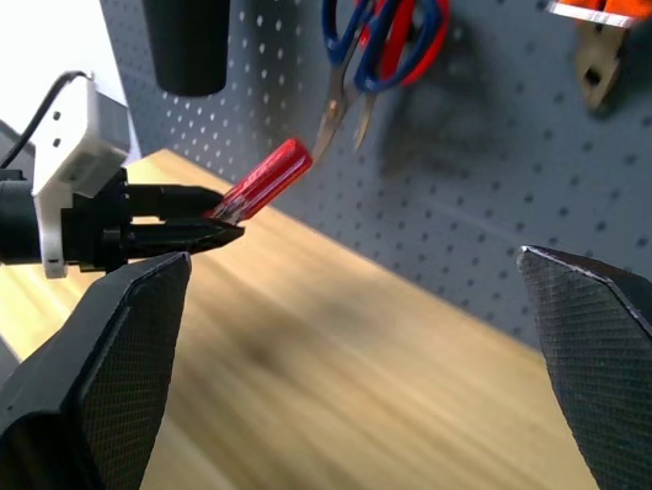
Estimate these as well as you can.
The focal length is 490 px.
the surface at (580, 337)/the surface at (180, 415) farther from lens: the surface at (180, 415)
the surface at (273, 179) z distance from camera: 324 mm
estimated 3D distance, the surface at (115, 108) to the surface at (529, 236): 307 mm
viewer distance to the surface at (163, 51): 390 mm
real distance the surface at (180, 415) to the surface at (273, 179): 193 mm
